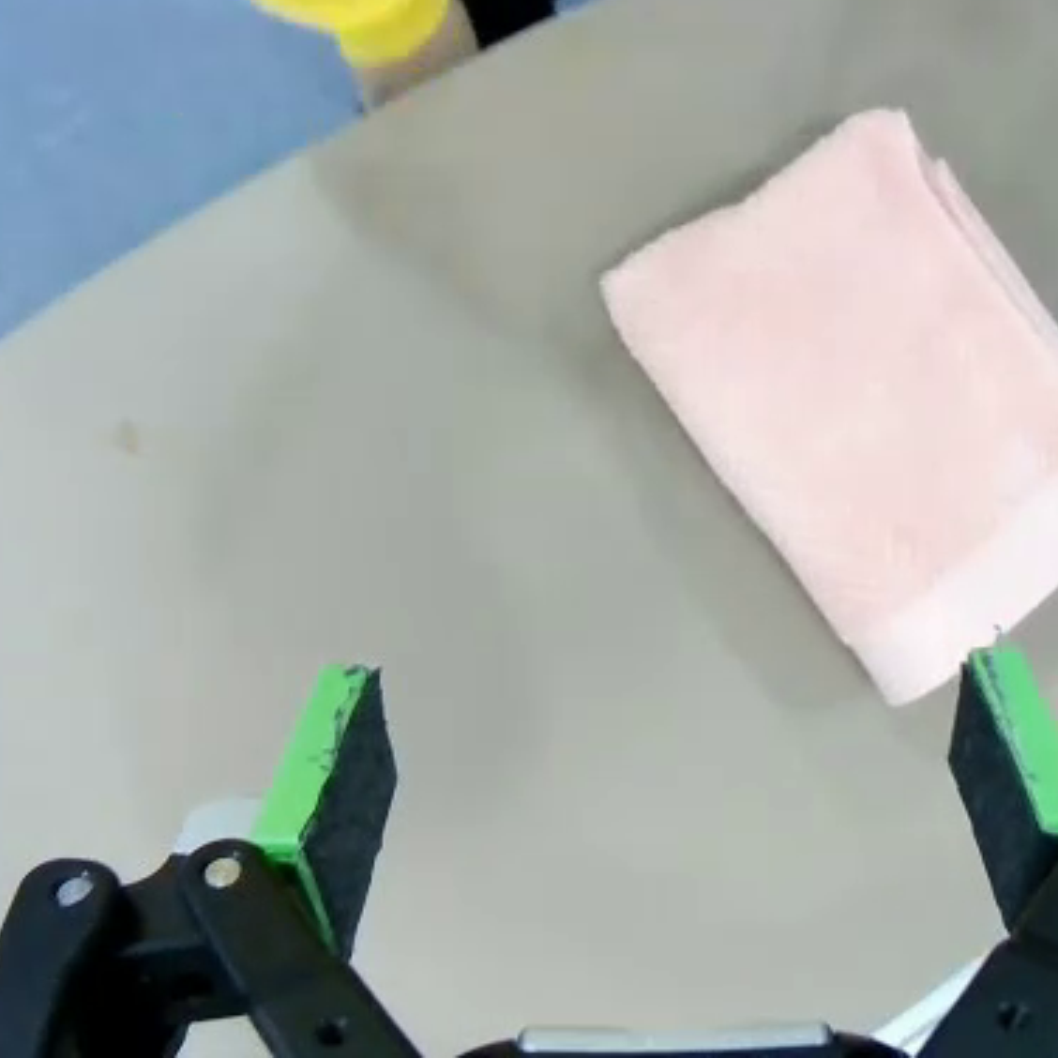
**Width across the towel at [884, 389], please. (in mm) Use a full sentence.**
Measured across, the towel at [884, 389] comes to 248 mm.

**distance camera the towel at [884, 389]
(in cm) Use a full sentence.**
The depth of the towel at [884, 389] is 49.8 cm.

